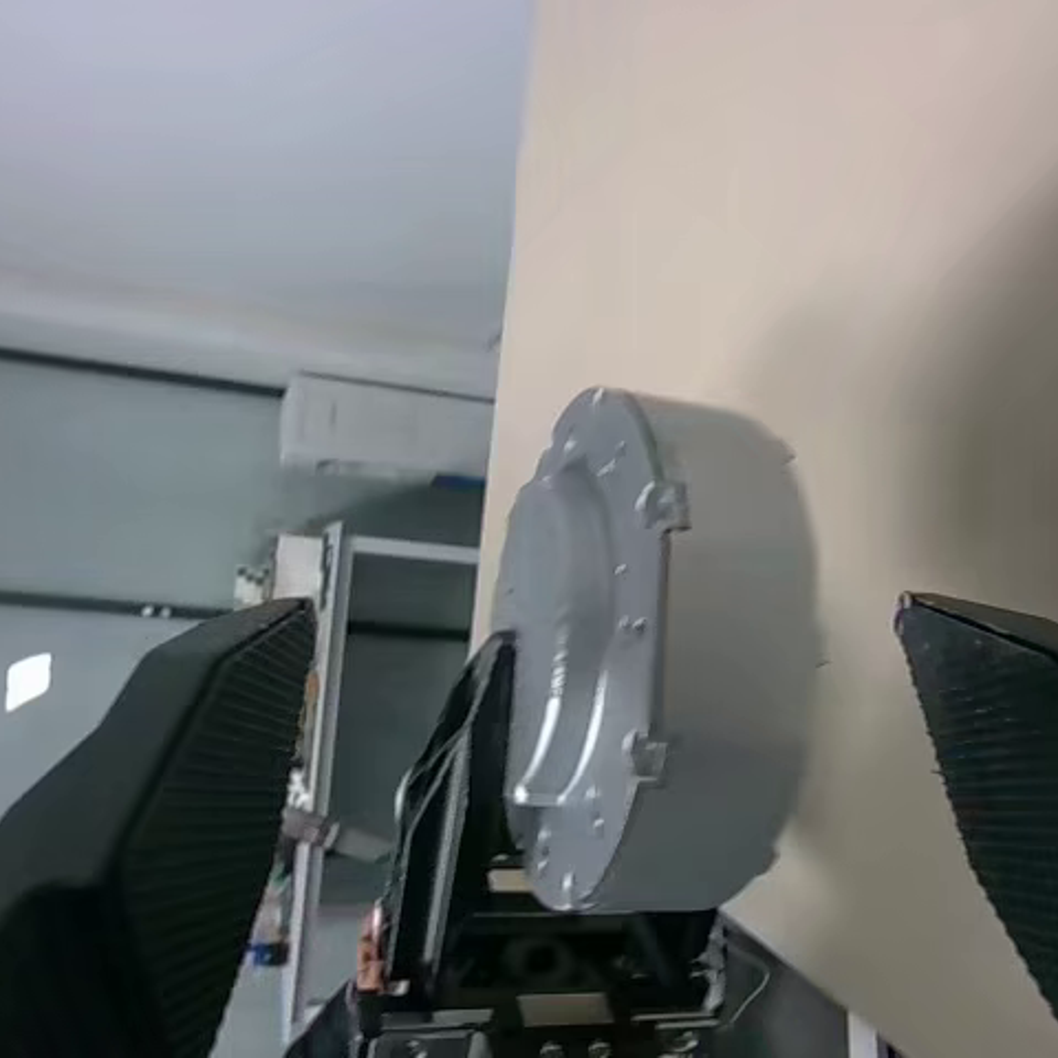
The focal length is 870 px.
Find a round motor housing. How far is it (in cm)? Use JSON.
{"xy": [655, 589], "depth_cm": 10.6}
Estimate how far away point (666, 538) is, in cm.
10.7
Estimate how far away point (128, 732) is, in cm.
6.6
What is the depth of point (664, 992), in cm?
16.6
